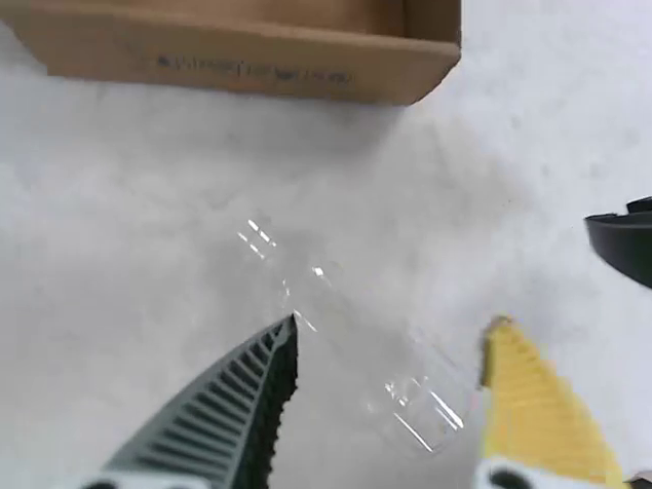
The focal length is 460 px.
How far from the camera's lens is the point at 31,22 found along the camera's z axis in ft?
0.484

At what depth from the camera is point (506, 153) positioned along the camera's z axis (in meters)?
0.222

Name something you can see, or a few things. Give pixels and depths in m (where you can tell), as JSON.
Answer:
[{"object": "cardboard box", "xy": [244, 65], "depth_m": 0.178}, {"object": "clear bottle", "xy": [356, 348]}]

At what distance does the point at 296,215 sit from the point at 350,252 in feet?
0.096

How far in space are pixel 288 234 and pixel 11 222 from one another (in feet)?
0.362

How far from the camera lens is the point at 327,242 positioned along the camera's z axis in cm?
20.5

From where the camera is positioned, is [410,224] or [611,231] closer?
[611,231]

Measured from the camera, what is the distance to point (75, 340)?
186 mm

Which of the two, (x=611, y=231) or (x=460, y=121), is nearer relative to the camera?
(x=611, y=231)

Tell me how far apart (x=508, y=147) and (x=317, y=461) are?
0.167 meters

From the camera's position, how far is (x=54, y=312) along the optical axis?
0.610 ft

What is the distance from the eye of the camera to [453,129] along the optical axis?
0.219 meters

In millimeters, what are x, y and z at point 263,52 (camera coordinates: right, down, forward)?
(-22, -69, 167)

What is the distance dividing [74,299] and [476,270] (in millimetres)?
173

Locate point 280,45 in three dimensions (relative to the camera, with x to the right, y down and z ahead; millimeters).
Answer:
(-16, -69, 162)

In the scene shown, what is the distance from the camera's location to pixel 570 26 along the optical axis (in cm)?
23.5

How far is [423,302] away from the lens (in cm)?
20.9
